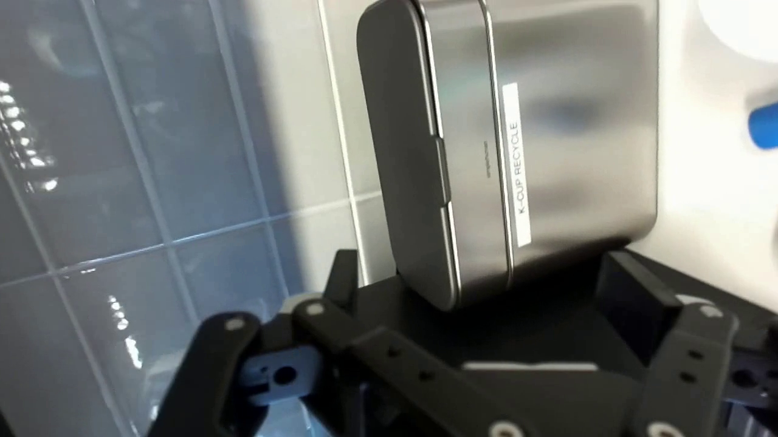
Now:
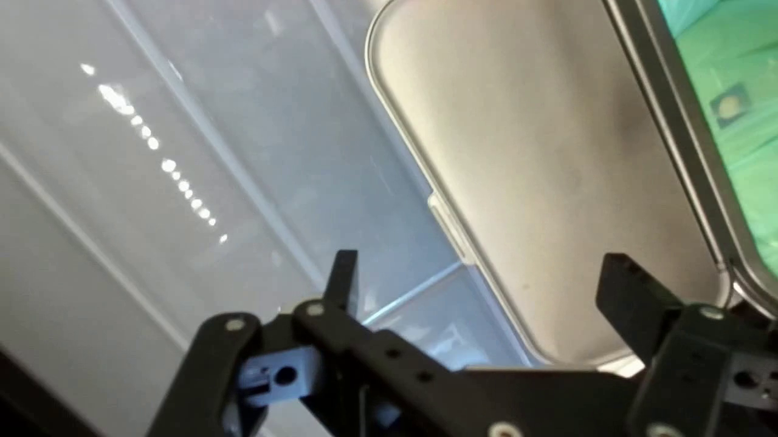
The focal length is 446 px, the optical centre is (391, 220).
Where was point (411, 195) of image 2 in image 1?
[241, 160]
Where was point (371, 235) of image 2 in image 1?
[203, 178]
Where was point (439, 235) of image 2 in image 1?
[253, 195]
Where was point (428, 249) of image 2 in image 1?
[242, 202]
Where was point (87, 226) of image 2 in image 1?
out of view
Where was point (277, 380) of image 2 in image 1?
on the gripper
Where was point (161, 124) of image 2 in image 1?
[71, 46]
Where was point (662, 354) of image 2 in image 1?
on the gripper
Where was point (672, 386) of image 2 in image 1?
on the gripper
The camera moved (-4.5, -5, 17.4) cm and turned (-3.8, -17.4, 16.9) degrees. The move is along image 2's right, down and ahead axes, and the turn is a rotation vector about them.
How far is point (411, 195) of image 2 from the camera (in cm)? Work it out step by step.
In image 1: (241, 160)
Lens distortion: small
With the camera's turn undone = (241, 160) rotated by (3.8, 17.4, -16.9) degrees = (365, 159)
Shift in x = 365 - 411 = -46 px
Pixels from centre = 365 - 391 = -26 px
Depth = (focal length * move right - pixels from centre * move ahead) / shift = (446 * (-4.5) - (-26) * 17.4) / (-46) = (-2007 - (-452.4)) / (-46) = -1554.6 / (-46) = 33.8 cm
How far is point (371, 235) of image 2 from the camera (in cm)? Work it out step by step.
In image 1: (203, 178)
Lens distortion: small
With the camera's turn undone = (203, 178) rotated by (3.8, 17.4, -16.9) degrees = (338, 186)
Shift in y = 186 - 235 = -49 px
Pixels from centre = 186 - 220 = -34 px
Depth = (focal length * move down - pixels from centre * move ahead) / shift = (446 * (-5) - (-34) * 17.4) / (-49) = (-2230 - (-591.6)) / (-49) = -1638.4 / (-49) = 33.4 cm
